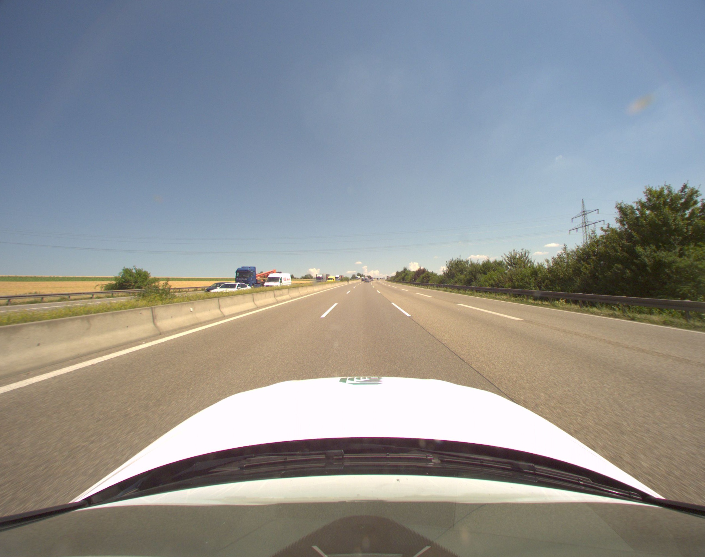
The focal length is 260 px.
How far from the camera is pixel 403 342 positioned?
253 inches

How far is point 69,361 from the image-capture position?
5.08m

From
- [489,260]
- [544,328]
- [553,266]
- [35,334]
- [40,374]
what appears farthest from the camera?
[489,260]

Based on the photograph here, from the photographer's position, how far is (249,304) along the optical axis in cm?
1390

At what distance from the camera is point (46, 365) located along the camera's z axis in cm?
477

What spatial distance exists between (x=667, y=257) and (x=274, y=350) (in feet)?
57.2

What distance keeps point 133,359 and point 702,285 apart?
62.6ft

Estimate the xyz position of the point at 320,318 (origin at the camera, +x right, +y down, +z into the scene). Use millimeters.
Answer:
(-1454, 1614, 10379)

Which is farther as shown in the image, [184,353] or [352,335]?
[352,335]

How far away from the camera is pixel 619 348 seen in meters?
5.59

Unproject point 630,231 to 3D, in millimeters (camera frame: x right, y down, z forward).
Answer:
(14735, -2447, 14209)

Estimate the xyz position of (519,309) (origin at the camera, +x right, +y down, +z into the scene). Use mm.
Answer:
(7953, 1555, 12977)

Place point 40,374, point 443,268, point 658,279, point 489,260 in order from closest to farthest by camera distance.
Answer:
point 40,374 → point 658,279 → point 489,260 → point 443,268

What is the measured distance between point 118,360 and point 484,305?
1538 centimetres

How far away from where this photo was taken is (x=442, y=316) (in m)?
10.5

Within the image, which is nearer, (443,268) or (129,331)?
(129,331)

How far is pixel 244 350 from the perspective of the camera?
18.9 ft

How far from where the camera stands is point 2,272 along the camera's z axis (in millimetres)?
13195

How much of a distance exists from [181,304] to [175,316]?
50cm

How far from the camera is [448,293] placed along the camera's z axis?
87.4ft

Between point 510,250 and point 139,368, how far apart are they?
29.8m

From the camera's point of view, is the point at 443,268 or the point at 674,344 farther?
the point at 443,268

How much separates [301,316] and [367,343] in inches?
207
